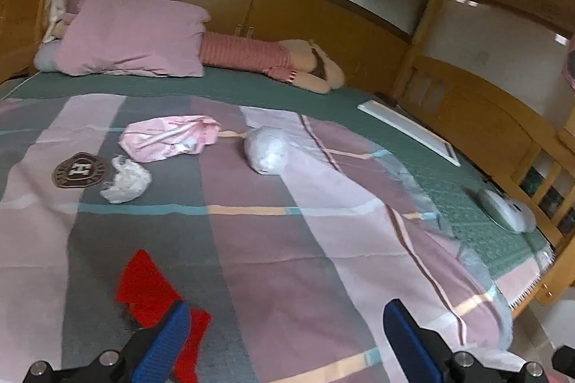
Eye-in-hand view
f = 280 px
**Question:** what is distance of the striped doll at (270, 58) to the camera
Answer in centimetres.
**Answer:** The depth is 94.8 cm.

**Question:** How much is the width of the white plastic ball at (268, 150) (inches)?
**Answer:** My estimate is 2.6 in.

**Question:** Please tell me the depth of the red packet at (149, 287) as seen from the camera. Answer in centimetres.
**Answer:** Depth: 16.8 cm.

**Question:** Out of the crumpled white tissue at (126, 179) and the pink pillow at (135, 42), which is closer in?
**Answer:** The crumpled white tissue, I think.

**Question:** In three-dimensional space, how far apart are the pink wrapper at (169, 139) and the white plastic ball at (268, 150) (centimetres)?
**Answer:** Estimated: 14.0 cm.

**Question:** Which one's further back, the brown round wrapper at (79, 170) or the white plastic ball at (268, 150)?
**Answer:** The white plastic ball sits farther back.

